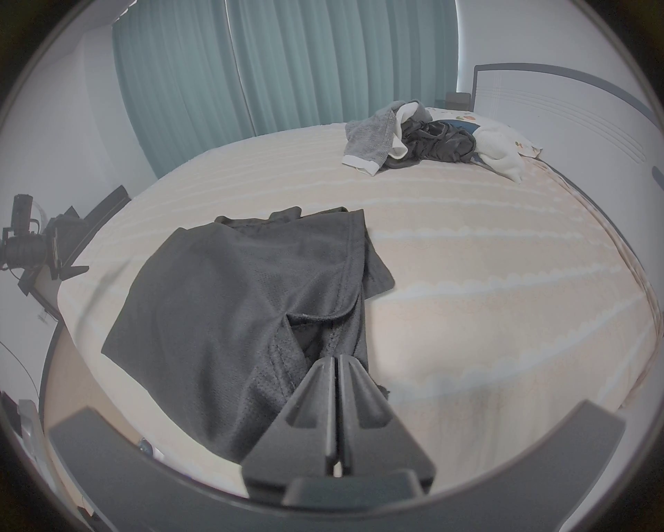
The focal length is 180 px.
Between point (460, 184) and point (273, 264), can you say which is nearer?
point (273, 264)

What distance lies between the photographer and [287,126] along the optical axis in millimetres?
1275

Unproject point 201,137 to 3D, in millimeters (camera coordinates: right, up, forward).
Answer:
(-1317, 1295, 1316)

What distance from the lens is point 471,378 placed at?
9.1 cm

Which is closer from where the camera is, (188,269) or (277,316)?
(277,316)

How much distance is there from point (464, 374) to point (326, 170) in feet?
1.27

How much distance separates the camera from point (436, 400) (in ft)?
0.29

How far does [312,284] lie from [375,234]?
105mm

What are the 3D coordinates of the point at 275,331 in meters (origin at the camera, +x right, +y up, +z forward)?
(-0.036, -0.041, 0.108)

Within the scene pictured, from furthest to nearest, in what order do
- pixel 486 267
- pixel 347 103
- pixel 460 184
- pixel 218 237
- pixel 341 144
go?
1. pixel 347 103
2. pixel 341 144
3. pixel 460 184
4. pixel 218 237
5. pixel 486 267

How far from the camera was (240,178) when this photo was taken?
15.67 inches

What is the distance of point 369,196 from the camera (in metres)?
0.26

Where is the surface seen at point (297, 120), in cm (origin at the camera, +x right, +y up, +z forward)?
(-28.2, 121.2, 123.0)

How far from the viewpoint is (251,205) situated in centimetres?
28.4

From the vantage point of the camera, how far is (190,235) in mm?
200

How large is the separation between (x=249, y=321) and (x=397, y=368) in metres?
0.11

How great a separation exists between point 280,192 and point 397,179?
0.689ft

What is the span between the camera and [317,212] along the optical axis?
0.24 metres

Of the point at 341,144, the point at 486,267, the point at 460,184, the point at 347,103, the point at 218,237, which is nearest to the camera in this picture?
the point at 486,267

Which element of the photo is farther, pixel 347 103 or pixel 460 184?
pixel 347 103

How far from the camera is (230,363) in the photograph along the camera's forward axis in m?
0.10

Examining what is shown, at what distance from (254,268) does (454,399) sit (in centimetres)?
18.1

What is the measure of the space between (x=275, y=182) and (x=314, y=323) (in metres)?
0.32
